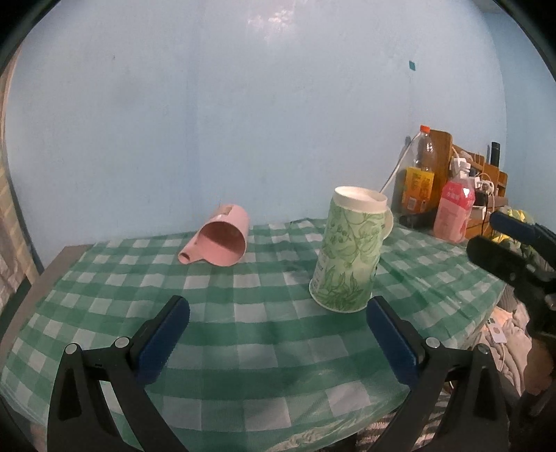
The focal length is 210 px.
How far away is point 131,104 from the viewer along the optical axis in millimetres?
277

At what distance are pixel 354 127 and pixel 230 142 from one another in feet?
0.937

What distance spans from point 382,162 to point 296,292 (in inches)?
17.10

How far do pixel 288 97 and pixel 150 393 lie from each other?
0.497 meters

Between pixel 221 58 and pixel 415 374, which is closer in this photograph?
pixel 415 374

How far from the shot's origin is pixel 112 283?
24.6 cm

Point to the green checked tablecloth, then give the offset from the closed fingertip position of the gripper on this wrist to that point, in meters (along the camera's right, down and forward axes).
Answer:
[243,333], offset (-0.034, 0.069, 0.072)

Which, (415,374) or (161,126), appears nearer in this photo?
(415,374)

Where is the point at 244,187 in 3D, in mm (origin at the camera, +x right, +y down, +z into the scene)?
(-63, -93, 419)

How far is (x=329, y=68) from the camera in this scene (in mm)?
354

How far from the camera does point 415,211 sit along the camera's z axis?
0.498 metres

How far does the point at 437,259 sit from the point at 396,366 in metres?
0.384

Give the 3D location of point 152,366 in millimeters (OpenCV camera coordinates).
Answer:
(-48, 51, 60)

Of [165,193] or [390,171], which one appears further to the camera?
[390,171]

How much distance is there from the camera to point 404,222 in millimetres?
465

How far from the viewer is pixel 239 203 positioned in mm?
430

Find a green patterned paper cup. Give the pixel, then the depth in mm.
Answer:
(349, 252), 208 mm

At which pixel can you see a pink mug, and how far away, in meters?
(218,239), 0.362 meters

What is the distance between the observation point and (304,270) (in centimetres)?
31.3

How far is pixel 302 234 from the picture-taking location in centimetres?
42.4
